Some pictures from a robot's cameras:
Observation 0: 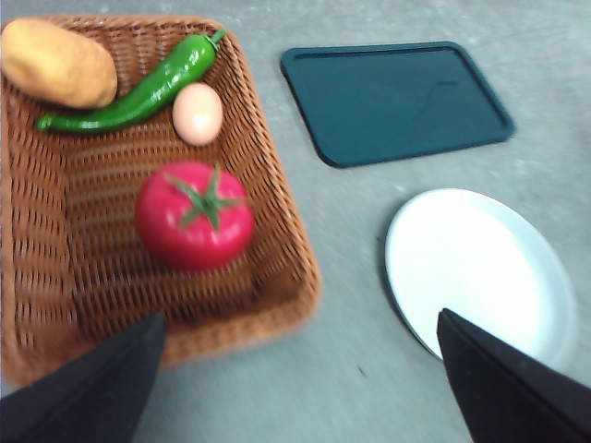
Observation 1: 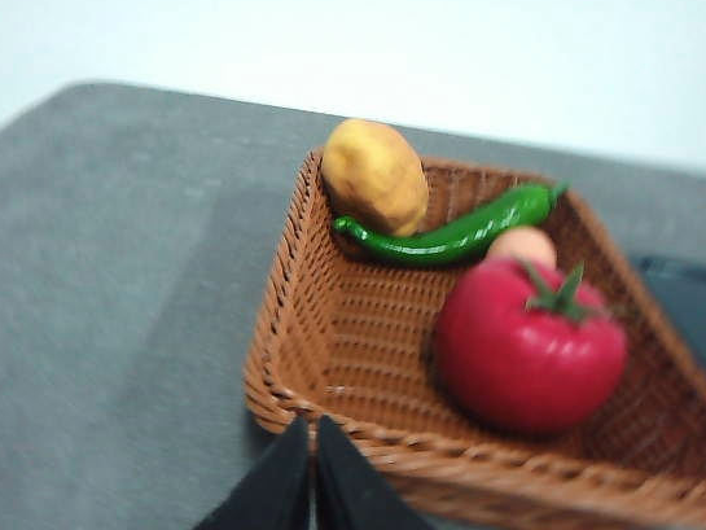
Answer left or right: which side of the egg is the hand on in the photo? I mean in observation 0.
Right.
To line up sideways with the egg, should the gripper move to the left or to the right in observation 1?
Right.
